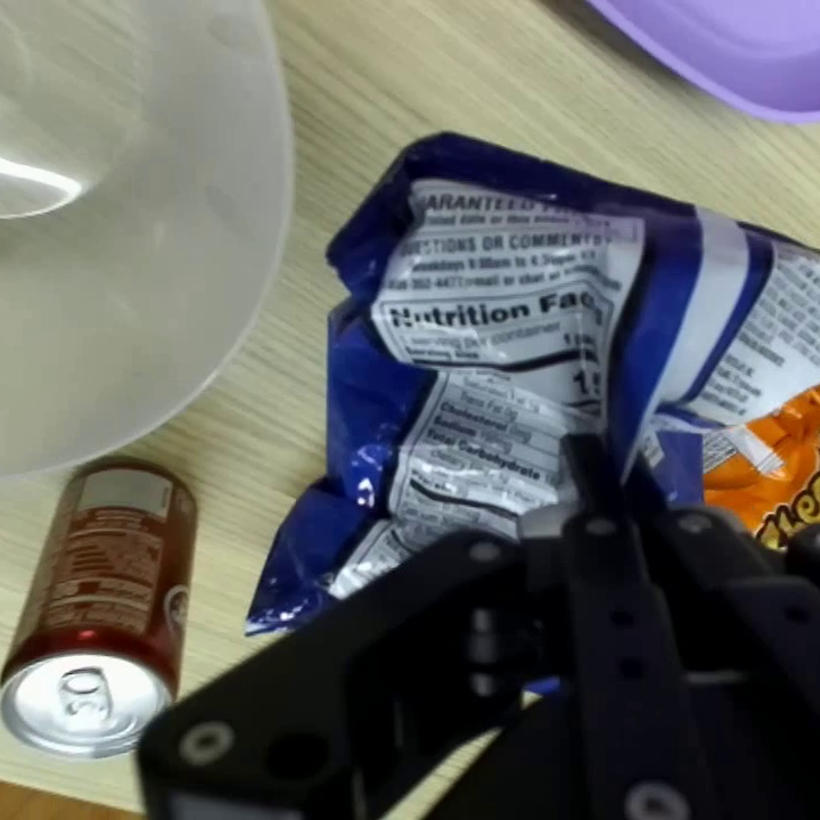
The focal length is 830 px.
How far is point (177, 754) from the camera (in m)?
0.084
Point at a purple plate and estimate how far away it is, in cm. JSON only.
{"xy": [803, 60], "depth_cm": 30.0}
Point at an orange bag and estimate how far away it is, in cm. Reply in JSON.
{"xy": [788, 465], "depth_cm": 34.8}
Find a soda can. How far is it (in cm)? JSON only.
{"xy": [90, 670], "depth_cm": 26.9}
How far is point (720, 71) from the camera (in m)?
0.284
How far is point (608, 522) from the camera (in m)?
0.122
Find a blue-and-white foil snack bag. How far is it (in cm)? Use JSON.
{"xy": [571, 305], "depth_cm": 14.8}
